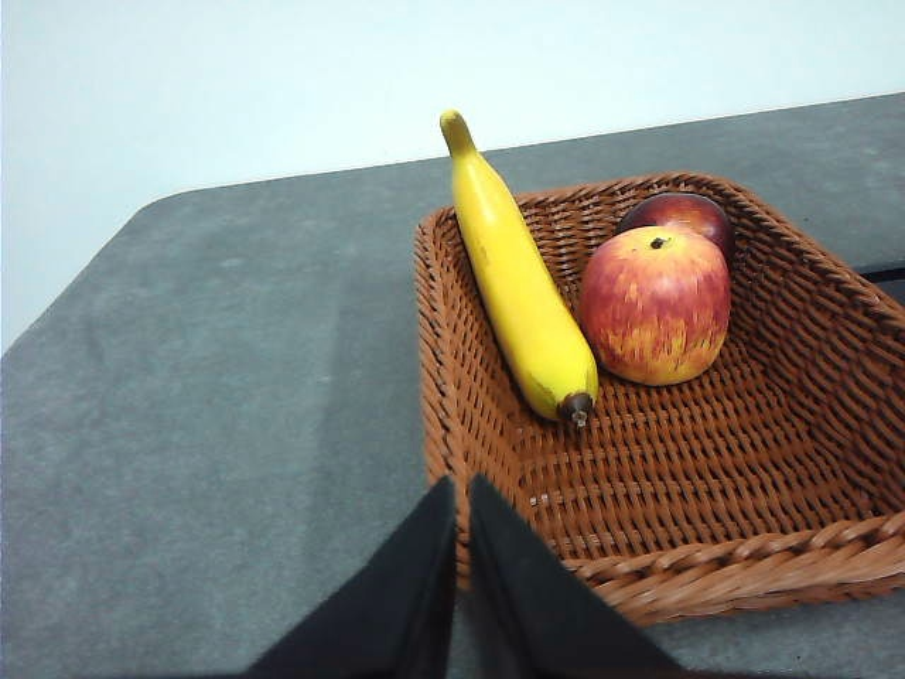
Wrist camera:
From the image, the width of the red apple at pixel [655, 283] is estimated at 6.6 centimetres.
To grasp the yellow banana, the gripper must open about 3.7 centimetres.
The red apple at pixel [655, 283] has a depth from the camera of 28.2 centimetres.
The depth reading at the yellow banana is 28.4 centimetres.
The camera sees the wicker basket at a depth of 25.9 centimetres.
